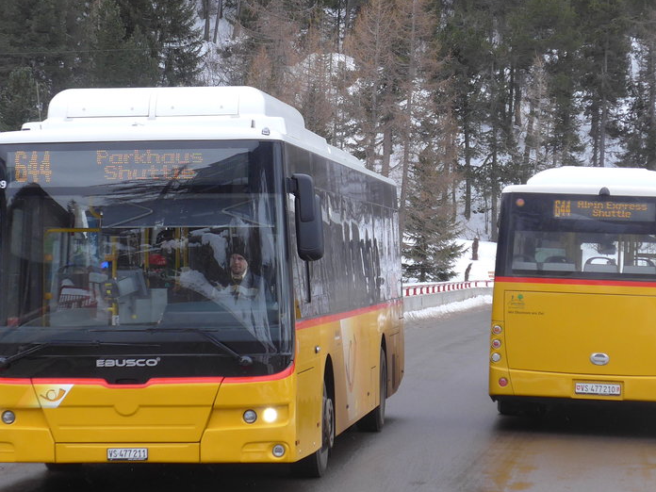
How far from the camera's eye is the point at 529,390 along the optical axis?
14.7 metres

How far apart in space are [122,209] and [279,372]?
1723 mm

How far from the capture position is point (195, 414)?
921 cm

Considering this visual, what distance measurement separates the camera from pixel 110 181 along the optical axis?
9375mm

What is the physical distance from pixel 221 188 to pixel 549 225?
256 inches

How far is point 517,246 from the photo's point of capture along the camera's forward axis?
49.0 feet

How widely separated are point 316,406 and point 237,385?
4.75ft

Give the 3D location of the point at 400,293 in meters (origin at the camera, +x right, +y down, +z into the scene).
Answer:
(1.04, 0.69, 17.81)

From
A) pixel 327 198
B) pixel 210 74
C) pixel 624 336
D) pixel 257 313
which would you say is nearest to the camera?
pixel 257 313

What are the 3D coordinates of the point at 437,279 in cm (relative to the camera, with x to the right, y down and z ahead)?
(598, 181, 6696)

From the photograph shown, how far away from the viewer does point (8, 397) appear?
9.24 metres

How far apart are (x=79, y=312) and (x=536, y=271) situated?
23.2 ft

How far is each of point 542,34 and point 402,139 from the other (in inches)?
840

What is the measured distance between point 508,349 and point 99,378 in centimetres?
678

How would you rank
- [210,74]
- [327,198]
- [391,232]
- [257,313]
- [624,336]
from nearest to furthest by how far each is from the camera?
1. [257,313]
2. [327,198]
3. [624,336]
4. [391,232]
5. [210,74]

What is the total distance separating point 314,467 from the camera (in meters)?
10.9

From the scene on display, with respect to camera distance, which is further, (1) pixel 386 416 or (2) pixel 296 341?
(1) pixel 386 416

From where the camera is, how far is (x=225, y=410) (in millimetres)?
9231

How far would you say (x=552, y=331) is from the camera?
48.0 feet

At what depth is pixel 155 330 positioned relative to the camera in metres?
9.19

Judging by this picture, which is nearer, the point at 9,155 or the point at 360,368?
the point at 9,155

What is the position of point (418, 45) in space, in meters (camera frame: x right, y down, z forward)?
(4.69, -10.32, 62.78)

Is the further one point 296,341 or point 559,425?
point 559,425
